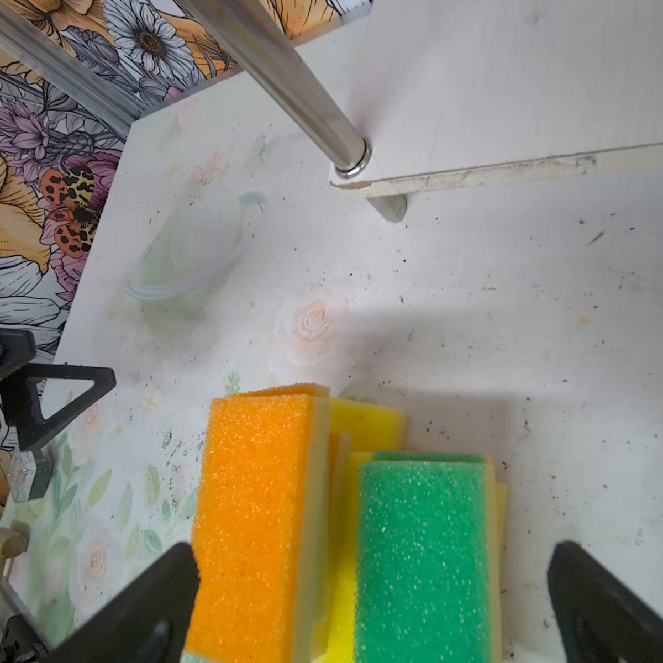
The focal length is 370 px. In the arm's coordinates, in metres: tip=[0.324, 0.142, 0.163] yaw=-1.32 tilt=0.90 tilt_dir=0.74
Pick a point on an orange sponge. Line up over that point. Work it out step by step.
Orange sponge: at (259, 514)
Going straight down, the gripper lands at: (479, 519)
Error right in the picture ≈ -0.092 m
Error up in the picture ≈ 0.001 m
Picture right, in the arm's axes = (cos(yaw), sin(yaw)) = (cos(-1.32), sin(-1.32)) = (0.248, -0.969)
Picture up, in the arm's axes = (-sin(yaw), cos(yaw)) = (0.969, 0.248)
Move = error right · picture right + error up · picture up = -0.092 · (0.248, -0.969) + 0.001 · (0.969, 0.248) = (-0.022, 0.089) m
New position = tip + move = (0.324, 0.142) + (-0.022, 0.089) = (0.302, 0.231) m
Distance to move = √((-0.022)² + 0.089²) = 0.092 m
Lined up before the move (within 0.02 m)? 0.092 ≥ 0.02, so no
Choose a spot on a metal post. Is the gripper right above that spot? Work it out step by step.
Metal post: at (256, 33)
Going straight down, the gripper lands at: (479, 519)
Error right in the picture ≈ -0.064 m
Error up in the picture ≈ 0.207 m
Picture right, in the arm's axes = (cos(yaw), sin(yaw)) = (cos(-1.32), sin(-1.32)) = (0.248, -0.969)
Picture up, in the arm's axes = (-sin(yaw), cos(yaw)) = (0.969, 0.248)
Move = error right · picture right + error up · picture up = -0.064 · (0.248, -0.969) + 0.207 · (0.969, 0.248) = (0.185, 0.113) m
New position = tip + move = (0.324, 0.142) + (0.185, 0.113) = (0.509, 0.255) m
Distance to move = √(0.185² + 0.113²) = 0.217 m
Lined up (within 0.02 m)? 0.217 ≥ 0.02, so no
